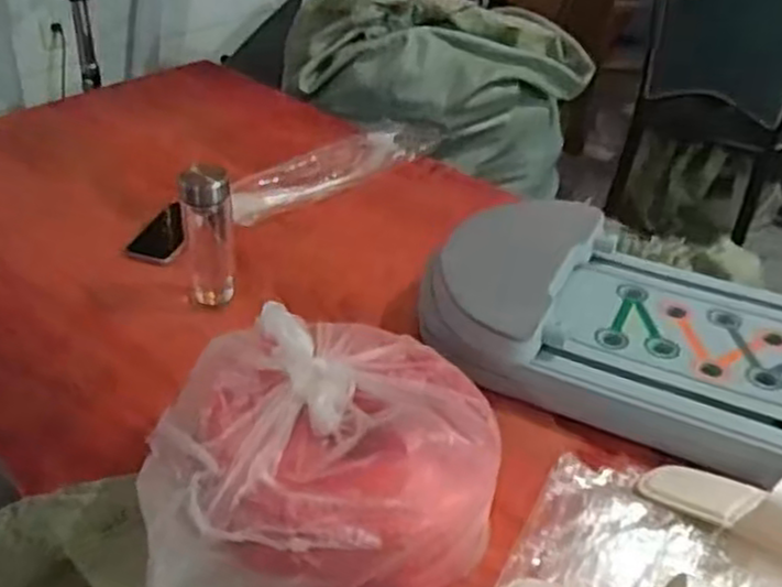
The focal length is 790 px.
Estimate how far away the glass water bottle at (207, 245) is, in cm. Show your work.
Endpoints: (202, 164), (213, 308)
Actual size ≈ 19.1 cm
Size in pixels = √((213 − 202)² + (308 − 164)²) = 144 px
Distance = focal length × actual size / size in pixels = 790 × 19.1 / 144 = 104.8 cm
